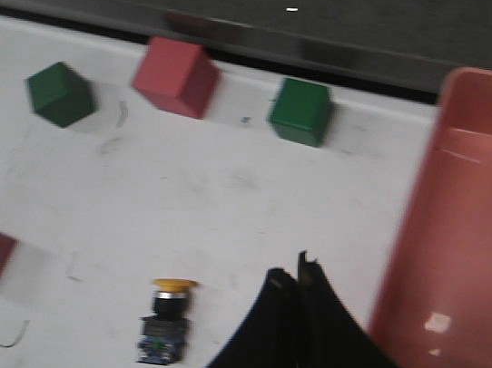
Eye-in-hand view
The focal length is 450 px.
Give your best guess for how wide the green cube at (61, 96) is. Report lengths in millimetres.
67 millimetres
